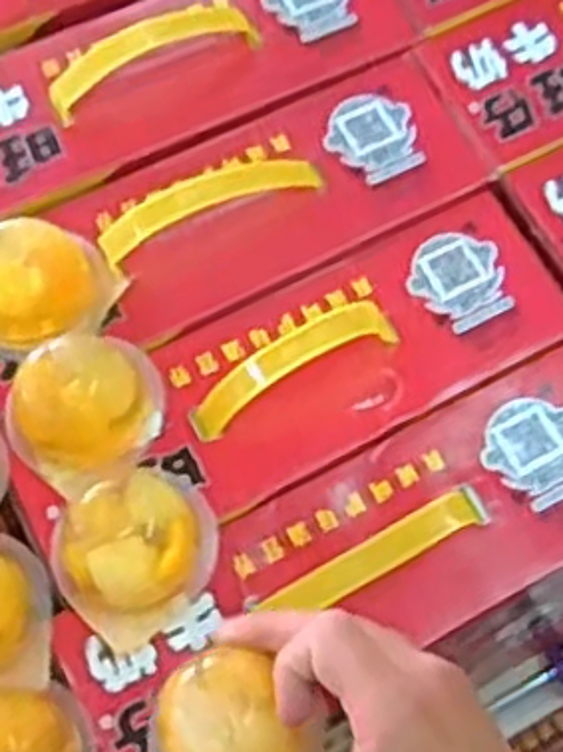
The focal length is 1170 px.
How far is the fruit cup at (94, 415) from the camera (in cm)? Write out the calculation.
Edge pixels: (75, 332), (75, 497)
Physical span ≈ 7.3 cm
Apparent span = 497 − 332 = 165 px
Depth = focal length × physical span ÷ apparent span = 1170 × 7.3 ÷ 165 = 51.8 cm
